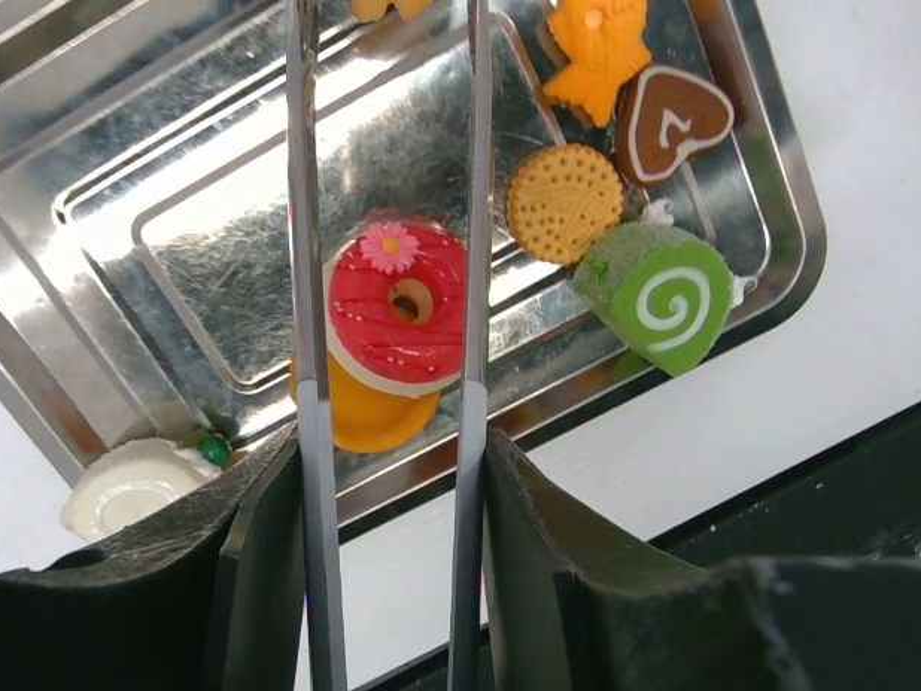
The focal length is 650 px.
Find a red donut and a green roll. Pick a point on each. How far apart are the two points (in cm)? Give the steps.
Red donut: pixel (395, 271), depth: about 24.3 cm
Green roll: pixel (654, 279), depth: about 24.5 cm
Difference in the image plane: about 9.8 cm
Depth difference = 24.5 - 24.3 = 0.2 cm
Distance = sqrt(difference in the image plane^2 + depth difference^2) = sqrt(9.8^2 + 0.2^2) = 9.8 cm
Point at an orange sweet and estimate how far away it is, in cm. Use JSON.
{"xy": [377, 417], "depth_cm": 25.8}
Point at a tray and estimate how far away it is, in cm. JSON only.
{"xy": [57, 157], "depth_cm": 25.6}
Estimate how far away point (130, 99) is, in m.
0.25
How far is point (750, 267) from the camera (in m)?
0.29
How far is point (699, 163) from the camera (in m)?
0.27
